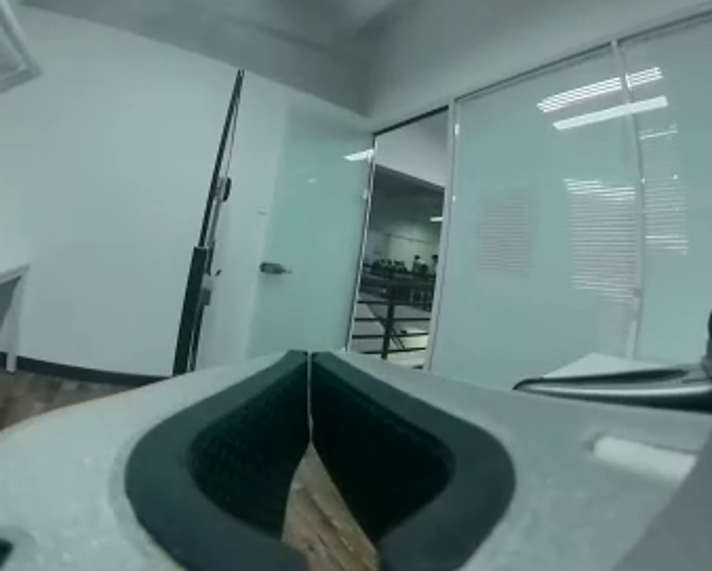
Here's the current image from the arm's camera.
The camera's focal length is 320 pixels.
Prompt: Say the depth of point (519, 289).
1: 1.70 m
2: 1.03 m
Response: 1

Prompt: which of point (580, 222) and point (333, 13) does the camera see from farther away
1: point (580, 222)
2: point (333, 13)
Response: 2

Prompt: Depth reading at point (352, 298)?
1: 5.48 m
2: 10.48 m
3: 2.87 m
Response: 3

